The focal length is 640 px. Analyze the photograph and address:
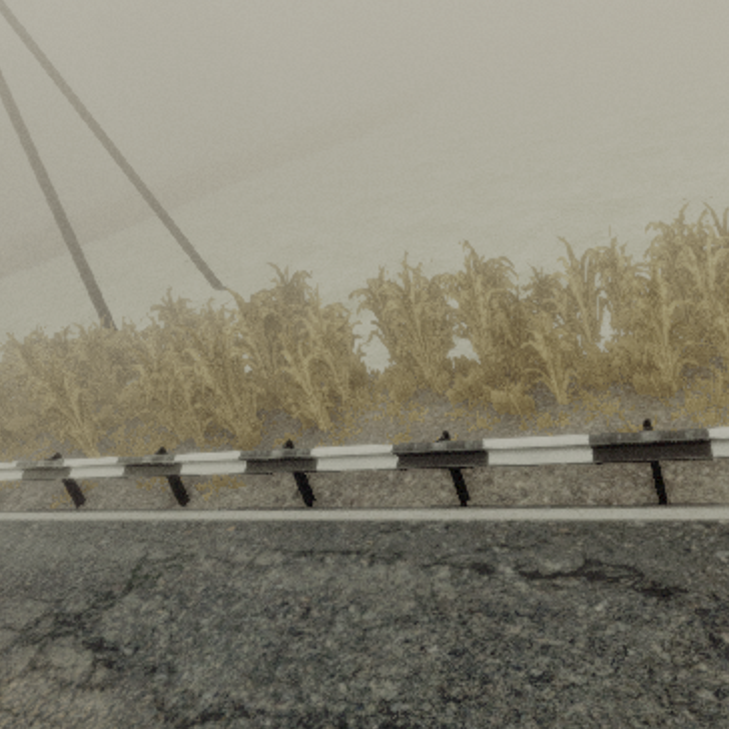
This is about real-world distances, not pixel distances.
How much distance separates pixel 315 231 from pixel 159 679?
20564 mm

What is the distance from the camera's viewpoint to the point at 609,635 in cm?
511

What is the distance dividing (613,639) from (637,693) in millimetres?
448

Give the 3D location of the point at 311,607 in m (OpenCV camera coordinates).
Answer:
(-0.46, 2.18, 6.45)

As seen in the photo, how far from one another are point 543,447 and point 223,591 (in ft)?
11.7

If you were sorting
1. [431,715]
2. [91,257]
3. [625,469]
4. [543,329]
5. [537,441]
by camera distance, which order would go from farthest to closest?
1. [91,257]
2. [543,329]
3. [625,469]
4. [537,441]
5. [431,715]

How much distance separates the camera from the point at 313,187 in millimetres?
34963

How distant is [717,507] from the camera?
585cm

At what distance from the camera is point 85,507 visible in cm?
1000

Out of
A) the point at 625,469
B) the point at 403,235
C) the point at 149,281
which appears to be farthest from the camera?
the point at 149,281

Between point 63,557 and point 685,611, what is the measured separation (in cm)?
716

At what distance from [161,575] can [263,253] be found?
18.3m

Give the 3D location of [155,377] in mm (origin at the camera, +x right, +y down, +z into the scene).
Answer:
(-3173, 101, 10216)

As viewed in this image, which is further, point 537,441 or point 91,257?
point 91,257

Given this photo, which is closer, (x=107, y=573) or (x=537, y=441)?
(x=537, y=441)

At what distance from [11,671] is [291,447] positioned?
3362mm

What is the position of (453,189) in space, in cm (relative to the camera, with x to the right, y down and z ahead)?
(356, -704, 2441)

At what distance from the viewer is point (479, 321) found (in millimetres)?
8968

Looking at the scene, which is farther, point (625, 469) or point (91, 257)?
point (91, 257)

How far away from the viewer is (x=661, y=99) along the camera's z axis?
2816 cm

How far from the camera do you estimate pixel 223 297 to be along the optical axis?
20.1m

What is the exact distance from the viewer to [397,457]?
23.0 feet

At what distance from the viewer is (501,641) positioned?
5403mm
